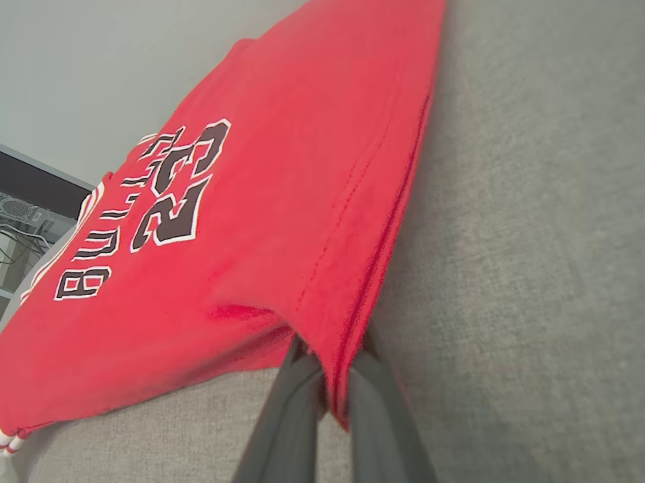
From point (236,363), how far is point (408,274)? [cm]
Around 7.7 centimetres, point to point.
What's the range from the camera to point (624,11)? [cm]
I'd estimate 10.8 centimetres.
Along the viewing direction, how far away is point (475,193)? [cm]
11.4 centimetres from the camera.
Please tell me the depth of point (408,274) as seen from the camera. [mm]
The depth is 117 millimetres.
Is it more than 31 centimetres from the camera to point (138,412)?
No
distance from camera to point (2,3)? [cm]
I'd say 54.1 centimetres.
